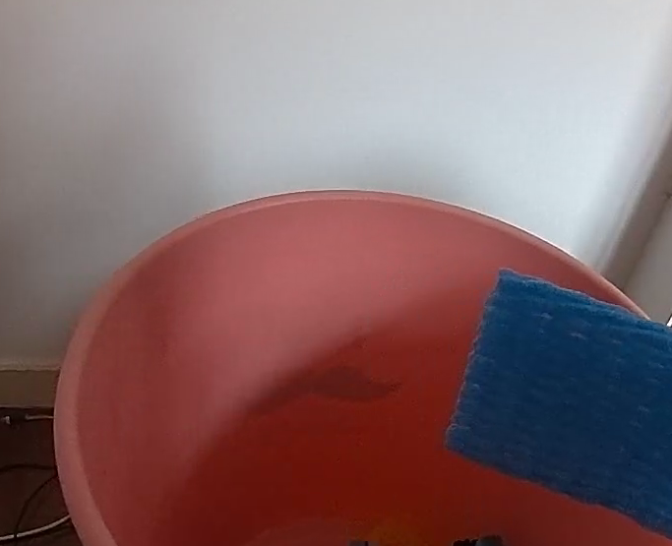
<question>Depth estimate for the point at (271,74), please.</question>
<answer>It's 57.4 centimetres away.</answer>
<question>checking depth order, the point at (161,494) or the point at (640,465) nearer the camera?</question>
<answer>Closer: the point at (640,465)</answer>
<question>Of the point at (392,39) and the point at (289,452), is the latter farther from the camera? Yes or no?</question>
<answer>no</answer>
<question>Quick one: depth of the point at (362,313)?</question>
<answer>Around 30.1 centimetres.</answer>
